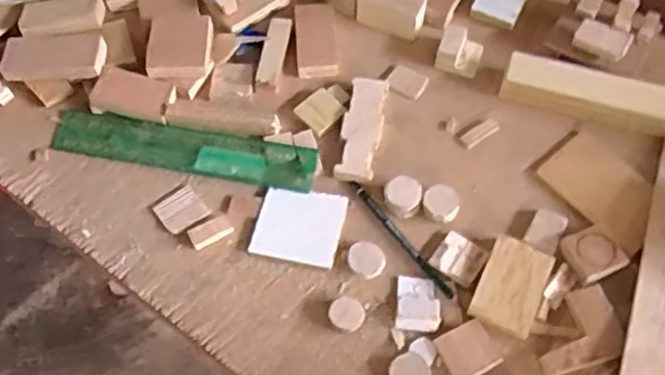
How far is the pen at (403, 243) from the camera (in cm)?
60.1
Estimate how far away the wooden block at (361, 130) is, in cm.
65.0
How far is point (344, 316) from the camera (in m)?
0.560
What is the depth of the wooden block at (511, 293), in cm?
57.1
